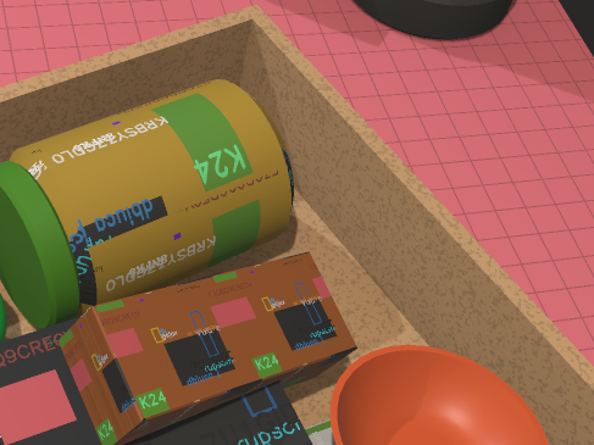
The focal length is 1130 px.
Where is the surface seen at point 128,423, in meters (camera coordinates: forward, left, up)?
(0.428, 0.064, -0.077)

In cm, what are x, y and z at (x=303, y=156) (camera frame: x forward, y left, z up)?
(59.8, -0.3, 3.5)

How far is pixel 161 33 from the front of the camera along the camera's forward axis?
683 millimetres

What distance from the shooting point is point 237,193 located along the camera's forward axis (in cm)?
51.6

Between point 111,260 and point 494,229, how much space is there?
238mm

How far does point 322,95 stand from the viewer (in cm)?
56.3

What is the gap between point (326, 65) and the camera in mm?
691

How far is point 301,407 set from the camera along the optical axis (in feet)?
1.735

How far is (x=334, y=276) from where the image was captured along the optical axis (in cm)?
58.3

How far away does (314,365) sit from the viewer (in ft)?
1.595

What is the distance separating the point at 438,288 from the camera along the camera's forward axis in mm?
541

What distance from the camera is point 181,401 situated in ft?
1.425

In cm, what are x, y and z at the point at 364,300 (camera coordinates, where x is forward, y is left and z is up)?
(57.6, -3.4, -4.0)
